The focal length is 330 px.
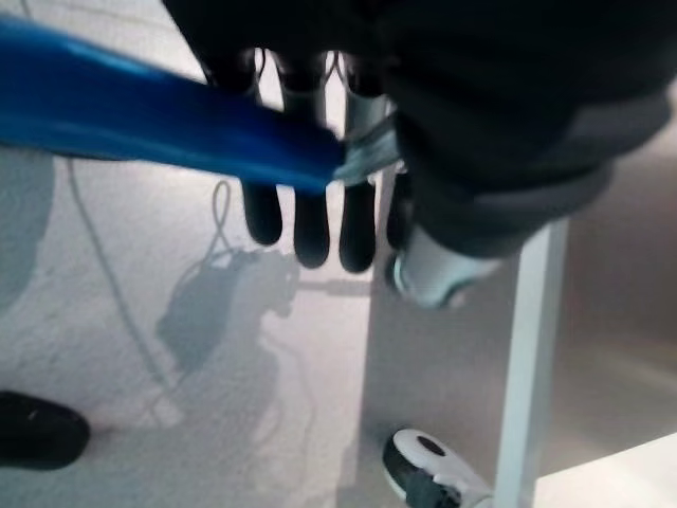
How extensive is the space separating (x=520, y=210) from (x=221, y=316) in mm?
407

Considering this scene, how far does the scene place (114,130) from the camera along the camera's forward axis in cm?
8.2

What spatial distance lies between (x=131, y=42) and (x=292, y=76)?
0.394m

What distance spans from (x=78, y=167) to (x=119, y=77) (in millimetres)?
368

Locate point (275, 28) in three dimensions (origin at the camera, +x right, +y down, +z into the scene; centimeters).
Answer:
(-1.4, -5.2, 7.1)

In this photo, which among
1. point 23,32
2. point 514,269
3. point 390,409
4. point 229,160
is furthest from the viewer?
point 514,269

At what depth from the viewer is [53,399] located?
36.1 centimetres

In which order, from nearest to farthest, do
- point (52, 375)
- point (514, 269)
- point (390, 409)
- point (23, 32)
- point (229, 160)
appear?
1. point (23, 32)
2. point (229, 160)
3. point (52, 375)
4. point (390, 409)
5. point (514, 269)

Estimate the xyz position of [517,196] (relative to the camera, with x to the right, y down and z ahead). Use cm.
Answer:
(3.4, -1.5, 6.4)

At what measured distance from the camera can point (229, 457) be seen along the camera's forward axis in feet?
1.430

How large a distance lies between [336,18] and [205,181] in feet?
1.270

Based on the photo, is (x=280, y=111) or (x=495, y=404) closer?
(x=280, y=111)

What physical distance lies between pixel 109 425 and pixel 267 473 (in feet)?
0.676

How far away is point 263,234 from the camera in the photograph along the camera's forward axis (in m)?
0.139

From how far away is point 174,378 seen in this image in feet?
1.328

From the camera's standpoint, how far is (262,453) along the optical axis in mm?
453

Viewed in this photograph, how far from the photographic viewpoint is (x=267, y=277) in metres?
0.439

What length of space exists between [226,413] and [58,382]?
184mm

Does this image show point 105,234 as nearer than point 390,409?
Yes

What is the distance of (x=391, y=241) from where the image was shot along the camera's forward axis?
5.05 inches

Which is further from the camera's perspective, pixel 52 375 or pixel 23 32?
pixel 52 375

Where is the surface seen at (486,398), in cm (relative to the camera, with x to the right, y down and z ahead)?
(25.9, 23.0, 60.2)

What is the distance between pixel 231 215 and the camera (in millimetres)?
418
